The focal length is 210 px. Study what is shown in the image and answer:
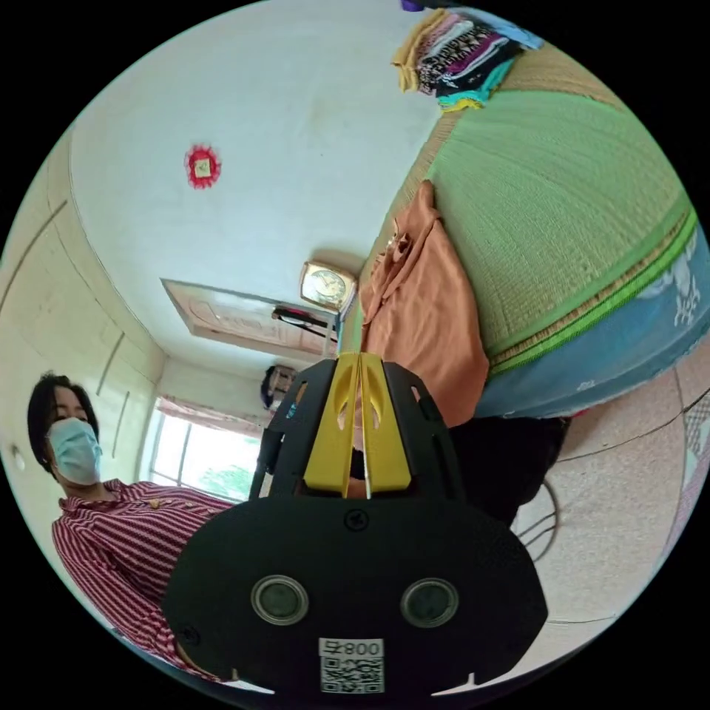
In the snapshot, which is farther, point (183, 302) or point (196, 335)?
point (196, 335)

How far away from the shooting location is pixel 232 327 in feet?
6.586

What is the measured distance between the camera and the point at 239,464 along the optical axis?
8.982 ft

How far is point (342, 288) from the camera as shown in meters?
1.299

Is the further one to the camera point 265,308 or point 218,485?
point 218,485

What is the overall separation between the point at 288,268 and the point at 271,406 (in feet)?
5.963

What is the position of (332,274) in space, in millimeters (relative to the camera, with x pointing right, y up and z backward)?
(-159, 529, -1207)

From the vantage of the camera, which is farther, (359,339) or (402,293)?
(359,339)

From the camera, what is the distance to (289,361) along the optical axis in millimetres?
2480

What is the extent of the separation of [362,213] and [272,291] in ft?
2.909

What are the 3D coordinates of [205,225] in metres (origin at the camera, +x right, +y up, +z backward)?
(-0.939, 0.826, -0.897)

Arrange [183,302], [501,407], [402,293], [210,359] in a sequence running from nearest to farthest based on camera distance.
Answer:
[501,407], [402,293], [183,302], [210,359]

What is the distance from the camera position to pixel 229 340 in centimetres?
220.1

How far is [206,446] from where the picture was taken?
2694 mm

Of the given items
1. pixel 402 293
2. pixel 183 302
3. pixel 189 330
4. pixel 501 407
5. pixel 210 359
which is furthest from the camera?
pixel 210 359

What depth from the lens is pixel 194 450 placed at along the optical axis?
8.533 feet

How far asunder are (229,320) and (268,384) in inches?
35.72

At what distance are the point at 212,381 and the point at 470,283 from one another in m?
3.718

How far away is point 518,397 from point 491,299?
12.4 cm

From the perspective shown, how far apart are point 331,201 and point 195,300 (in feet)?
5.244

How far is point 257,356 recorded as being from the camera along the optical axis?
2.484 metres

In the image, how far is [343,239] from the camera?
3.400ft

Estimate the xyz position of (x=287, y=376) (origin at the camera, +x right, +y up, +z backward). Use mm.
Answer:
(-909, -206, -2559)
